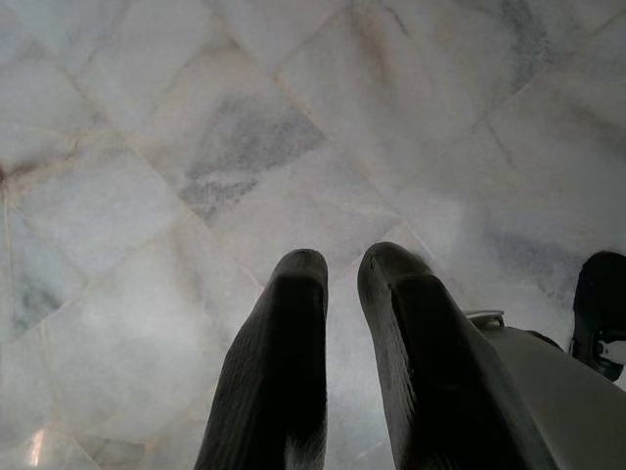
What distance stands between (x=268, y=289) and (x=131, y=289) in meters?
0.74

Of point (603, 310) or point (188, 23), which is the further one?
point (188, 23)

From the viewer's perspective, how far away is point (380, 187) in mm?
667

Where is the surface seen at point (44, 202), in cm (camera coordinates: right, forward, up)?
(-50.6, 75.6, 5.8)

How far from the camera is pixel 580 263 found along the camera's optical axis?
2.077ft

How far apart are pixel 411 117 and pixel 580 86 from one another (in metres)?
0.26

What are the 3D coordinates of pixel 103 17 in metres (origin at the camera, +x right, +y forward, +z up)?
(-0.377, 0.721, 0.387)

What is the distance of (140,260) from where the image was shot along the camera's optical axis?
73.4cm

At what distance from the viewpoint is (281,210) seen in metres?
0.69

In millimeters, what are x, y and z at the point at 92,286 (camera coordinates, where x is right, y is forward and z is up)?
(-413, 751, -99)

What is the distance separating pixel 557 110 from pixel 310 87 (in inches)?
15.47

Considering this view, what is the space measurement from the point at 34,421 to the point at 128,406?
0.653 feet

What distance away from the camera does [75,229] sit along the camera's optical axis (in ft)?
2.46

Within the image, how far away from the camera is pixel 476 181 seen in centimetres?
64.6

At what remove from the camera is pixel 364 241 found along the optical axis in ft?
2.22

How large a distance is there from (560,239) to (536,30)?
33.0 centimetres

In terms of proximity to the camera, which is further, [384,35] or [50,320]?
[50,320]

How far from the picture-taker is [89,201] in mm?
743

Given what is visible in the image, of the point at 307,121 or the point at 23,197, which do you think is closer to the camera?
the point at 307,121

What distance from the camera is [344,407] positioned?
696mm

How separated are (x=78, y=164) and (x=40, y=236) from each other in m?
0.16
